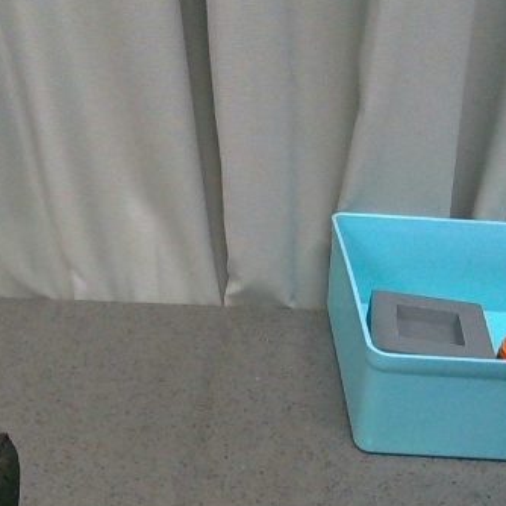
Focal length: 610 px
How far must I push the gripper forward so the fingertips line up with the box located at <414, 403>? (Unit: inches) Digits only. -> 11
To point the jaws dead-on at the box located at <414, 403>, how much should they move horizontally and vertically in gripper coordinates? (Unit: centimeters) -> right by 14 / down by 19
